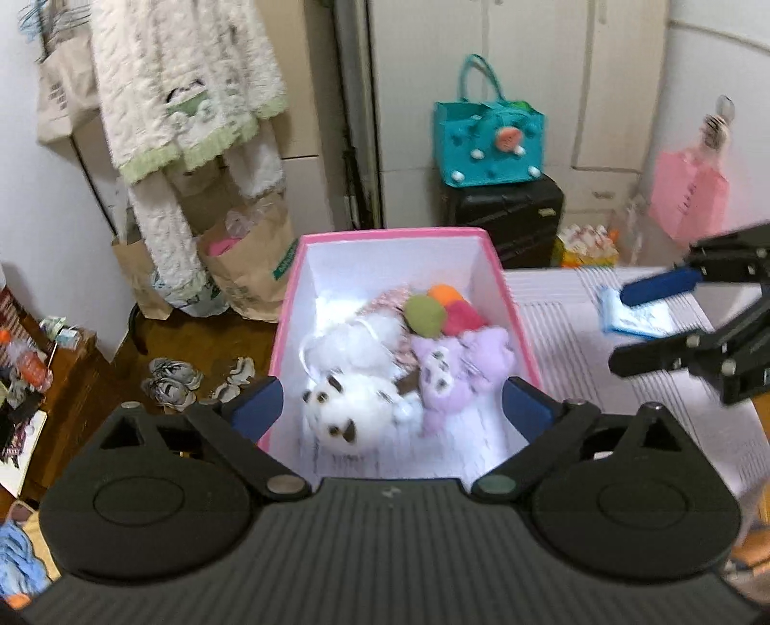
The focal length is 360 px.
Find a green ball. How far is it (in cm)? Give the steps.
Position in the image: (423, 313)
Opposite edges: (403, 309), (443, 322)
Span in pixels = √((443 - 403)² + (322 - 309)²) = 42 px
Real span ≈ 4.5 cm
Distance = focal length · real span / span in pixels = 360 · 4.5 / 42 = 38.6 cm
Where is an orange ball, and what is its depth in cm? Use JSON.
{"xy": [445, 293], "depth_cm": 41.8}
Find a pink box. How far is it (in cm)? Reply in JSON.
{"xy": [340, 269], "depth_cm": 42.6}
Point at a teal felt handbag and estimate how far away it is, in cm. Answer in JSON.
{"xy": [482, 142], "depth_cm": 84.9}
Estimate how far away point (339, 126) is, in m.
1.189
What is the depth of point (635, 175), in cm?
111.1
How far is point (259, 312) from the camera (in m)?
1.099
